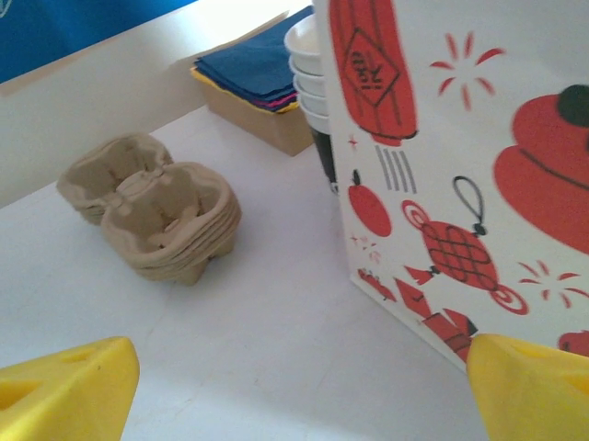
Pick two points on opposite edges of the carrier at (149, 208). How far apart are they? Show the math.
Actual span ≈ 10.5 cm
Endpoints: (111, 246), (197, 162)
Span in the image = √((197 - 111)² + (246 - 162)²) = 120 px
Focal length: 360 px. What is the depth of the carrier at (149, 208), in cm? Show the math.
Depth = focal length · actual span / span in the image = 360 · 10.5 / 120 = 31.5 cm
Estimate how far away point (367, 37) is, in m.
0.131
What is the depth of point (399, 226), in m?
0.189
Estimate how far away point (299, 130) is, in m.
0.415
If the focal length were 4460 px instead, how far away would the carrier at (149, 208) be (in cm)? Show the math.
Depth = focal length · actual span / span in the image = 4460 · 10.5 / 120 = 390.2 cm
